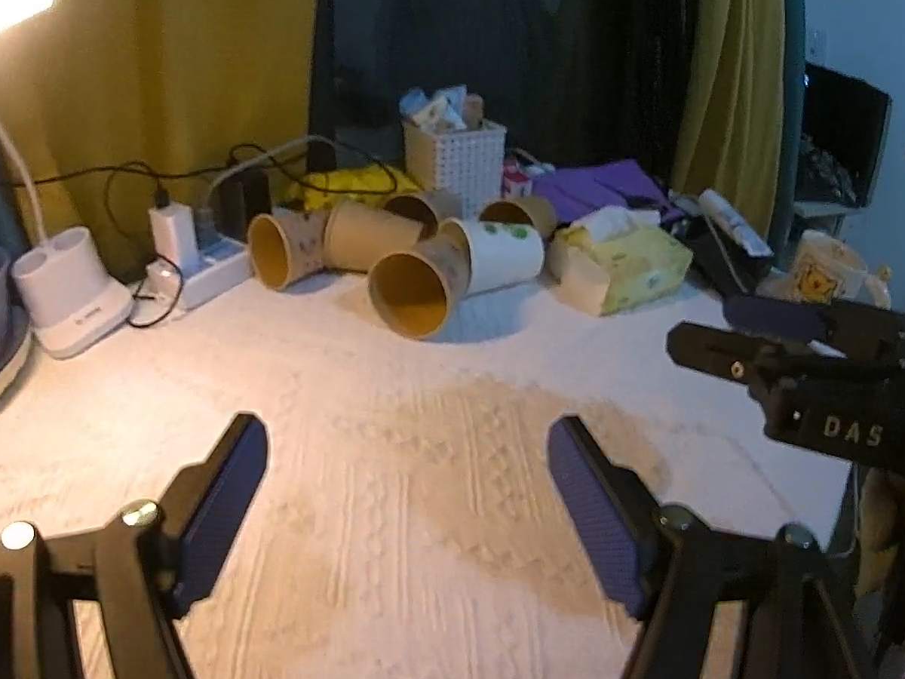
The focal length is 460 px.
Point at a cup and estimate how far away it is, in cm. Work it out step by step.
Pixel: (505, 254)
Edge pixels: (487, 223), (502, 286)
Span in the image = √((502 − 487)² + (286 − 223)²) = 65 px
Actual span ≈ 5.7 cm
Distance = focal length × actual span / span in the image = 460 × 5.7 / 65 = 40.3 cm
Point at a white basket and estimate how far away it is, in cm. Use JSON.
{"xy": [464, 162], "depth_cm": 50.9}
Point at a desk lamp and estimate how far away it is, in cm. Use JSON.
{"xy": [74, 302], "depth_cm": 35.4}
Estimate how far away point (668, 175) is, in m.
0.971
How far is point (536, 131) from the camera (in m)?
1.010
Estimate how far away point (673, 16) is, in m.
0.780
